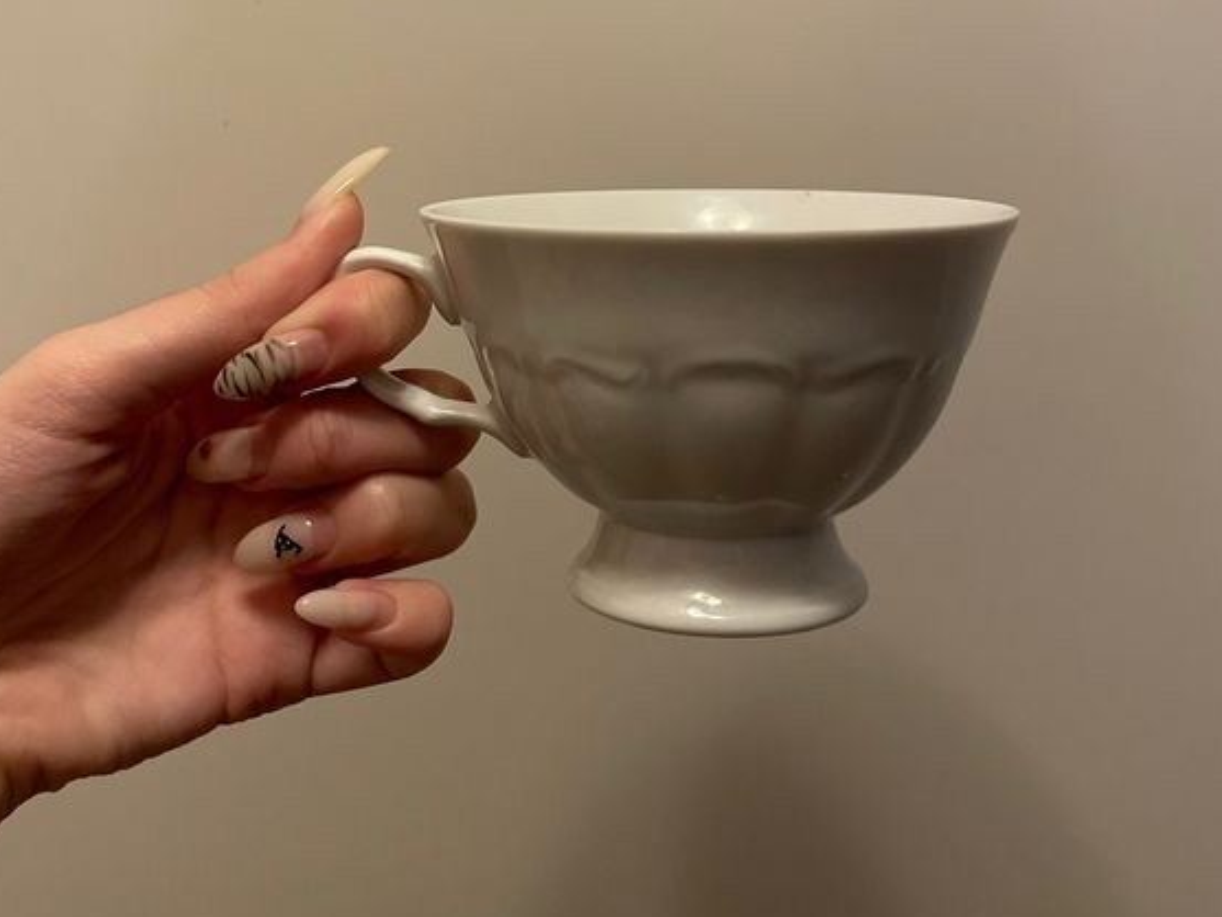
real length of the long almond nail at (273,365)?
Approximately 2.1 cm
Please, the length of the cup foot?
Approximately 5.2 cm
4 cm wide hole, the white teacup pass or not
No
